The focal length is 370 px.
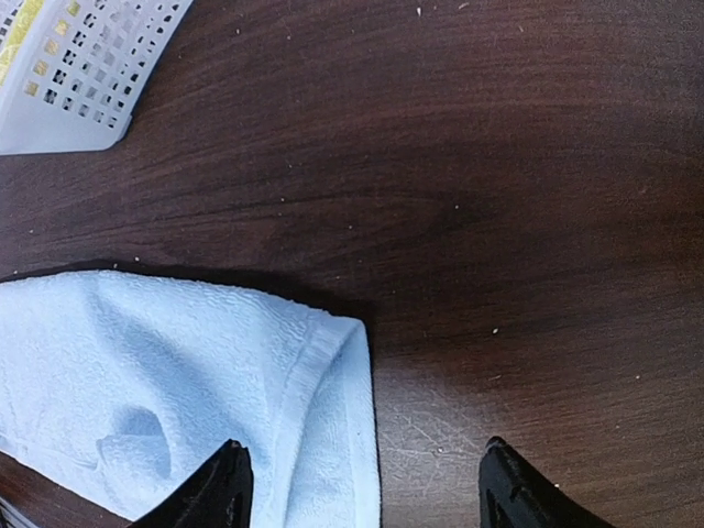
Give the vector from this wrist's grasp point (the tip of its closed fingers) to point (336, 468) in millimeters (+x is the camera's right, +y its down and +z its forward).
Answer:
(-12, 43, 66)

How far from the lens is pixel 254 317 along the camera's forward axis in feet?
0.519

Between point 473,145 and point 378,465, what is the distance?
152mm

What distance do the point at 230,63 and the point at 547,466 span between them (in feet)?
0.877

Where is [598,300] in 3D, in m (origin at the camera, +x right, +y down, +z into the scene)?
(0.104, 0.017, 0.138)

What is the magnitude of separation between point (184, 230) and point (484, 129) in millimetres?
159

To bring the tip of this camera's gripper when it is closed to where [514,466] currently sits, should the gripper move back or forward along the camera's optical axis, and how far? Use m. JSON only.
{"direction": "back", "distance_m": 0.020}

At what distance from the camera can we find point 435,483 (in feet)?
0.494

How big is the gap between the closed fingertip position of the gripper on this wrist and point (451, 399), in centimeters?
7.1

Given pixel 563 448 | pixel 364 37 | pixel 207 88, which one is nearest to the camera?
pixel 563 448

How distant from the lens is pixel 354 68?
0.550 feet

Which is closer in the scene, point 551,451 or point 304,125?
point 551,451

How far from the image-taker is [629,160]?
136 mm

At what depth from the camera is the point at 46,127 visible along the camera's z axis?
0.132 m

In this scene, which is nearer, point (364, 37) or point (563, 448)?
point (563, 448)

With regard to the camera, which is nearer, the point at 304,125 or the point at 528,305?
the point at 528,305

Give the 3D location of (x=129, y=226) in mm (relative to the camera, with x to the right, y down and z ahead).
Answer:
(-139, -22, 197)

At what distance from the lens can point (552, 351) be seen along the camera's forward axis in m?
0.142

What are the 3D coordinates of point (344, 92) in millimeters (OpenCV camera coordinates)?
(-6, -82, 168)

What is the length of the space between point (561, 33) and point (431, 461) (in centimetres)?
21.7

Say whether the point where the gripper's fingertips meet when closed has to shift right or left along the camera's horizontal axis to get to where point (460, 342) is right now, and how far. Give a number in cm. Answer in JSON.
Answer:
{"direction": "right", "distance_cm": 4.2}

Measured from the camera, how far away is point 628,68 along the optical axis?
13.5 centimetres

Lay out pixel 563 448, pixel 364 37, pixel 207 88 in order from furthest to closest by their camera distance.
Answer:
1. pixel 207 88
2. pixel 364 37
3. pixel 563 448

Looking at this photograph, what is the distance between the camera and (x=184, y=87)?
0.192m

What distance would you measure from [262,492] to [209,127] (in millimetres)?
197

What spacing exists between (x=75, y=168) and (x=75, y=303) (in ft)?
0.333

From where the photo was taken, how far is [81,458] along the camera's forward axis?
0.201m
